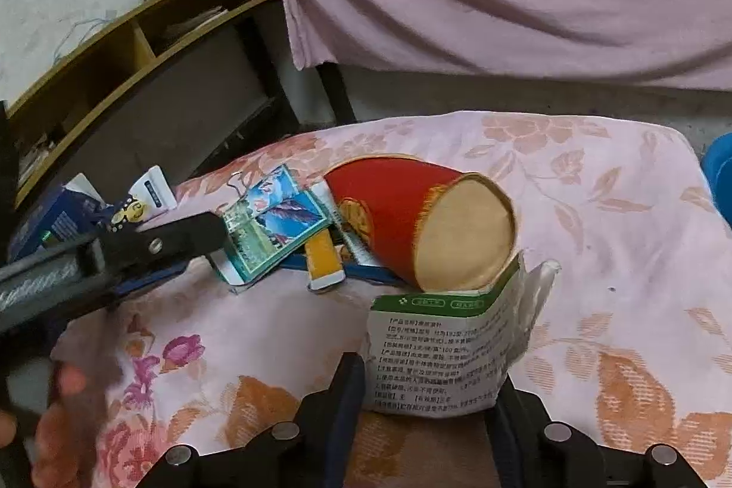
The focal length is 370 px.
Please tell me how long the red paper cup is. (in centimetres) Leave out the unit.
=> 7.5
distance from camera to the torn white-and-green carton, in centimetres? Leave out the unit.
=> 10.8
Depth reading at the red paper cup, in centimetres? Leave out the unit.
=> 12.9
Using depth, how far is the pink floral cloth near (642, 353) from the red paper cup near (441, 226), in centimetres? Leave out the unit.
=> 8.7
